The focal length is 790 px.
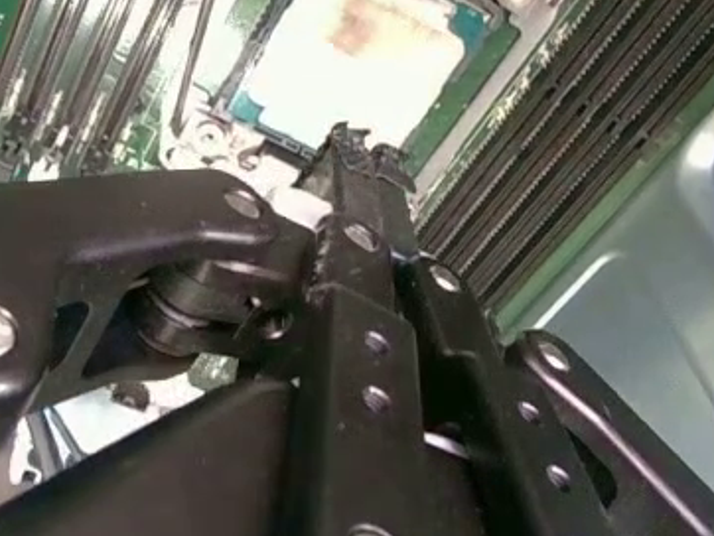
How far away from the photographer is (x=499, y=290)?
242 mm

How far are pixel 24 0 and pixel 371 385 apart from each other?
14.1 cm

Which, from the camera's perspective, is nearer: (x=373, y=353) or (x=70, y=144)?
(x=373, y=353)

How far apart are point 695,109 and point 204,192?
0.503ft

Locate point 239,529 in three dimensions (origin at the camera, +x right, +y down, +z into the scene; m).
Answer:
(-0.010, 0.022, 0.068)

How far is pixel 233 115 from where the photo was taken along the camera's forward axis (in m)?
0.197

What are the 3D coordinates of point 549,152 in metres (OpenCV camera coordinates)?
(0.051, -0.031, 0.213)

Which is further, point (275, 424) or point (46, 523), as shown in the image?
point (275, 424)

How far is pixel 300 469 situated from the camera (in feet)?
0.233

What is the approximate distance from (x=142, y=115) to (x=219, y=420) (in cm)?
14.1

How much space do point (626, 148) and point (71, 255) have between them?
16.8 cm

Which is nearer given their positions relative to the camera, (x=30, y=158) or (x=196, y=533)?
(x=196, y=533)

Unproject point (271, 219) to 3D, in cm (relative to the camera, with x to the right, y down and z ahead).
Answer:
(-1.2, -0.7, 11.3)

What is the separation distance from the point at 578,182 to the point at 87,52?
0.446ft

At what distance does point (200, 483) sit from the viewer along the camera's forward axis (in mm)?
69

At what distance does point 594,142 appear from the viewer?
211 millimetres

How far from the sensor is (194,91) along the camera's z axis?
0.195 meters

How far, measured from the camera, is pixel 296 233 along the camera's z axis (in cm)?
12.3

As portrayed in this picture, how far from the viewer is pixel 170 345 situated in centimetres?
10.7

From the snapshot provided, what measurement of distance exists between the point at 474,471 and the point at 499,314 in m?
0.160

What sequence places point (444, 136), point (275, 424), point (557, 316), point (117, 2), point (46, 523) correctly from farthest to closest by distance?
1. point (557, 316)
2. point (444, 136)
3. point (117, 2)
4. point (275, 424)
5. point (46, 523)

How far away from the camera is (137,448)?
0.070m

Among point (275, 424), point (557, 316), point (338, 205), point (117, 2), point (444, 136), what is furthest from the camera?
point (557, 316)
